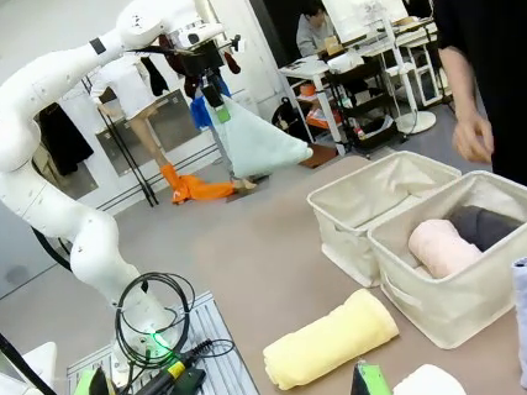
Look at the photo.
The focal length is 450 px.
How much length does the yellow roll at x=359, y=326 have?
a) 8 inches b) 4 inches
Answer: a
Is the yellow roll at x=359, y=326's width under 1.6 inches?
a) Yes b) No
Answer: b
The yellow roll at x=359, y=326 — depth?
a) 27 inches b) 40 inches c) 59 inches
Answer: a
